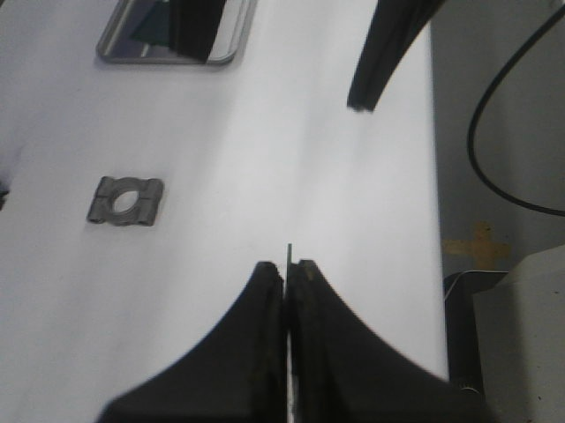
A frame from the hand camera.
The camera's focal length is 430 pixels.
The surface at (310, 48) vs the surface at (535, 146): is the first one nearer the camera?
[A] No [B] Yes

B

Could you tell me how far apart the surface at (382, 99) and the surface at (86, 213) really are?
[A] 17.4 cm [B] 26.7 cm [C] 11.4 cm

B

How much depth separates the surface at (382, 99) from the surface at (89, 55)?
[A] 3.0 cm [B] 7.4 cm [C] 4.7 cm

B

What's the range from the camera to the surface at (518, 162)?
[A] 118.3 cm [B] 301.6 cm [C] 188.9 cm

A

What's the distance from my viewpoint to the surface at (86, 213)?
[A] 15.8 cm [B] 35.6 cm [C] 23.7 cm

B

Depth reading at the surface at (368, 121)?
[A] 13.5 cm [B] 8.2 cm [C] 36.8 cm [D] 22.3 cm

C

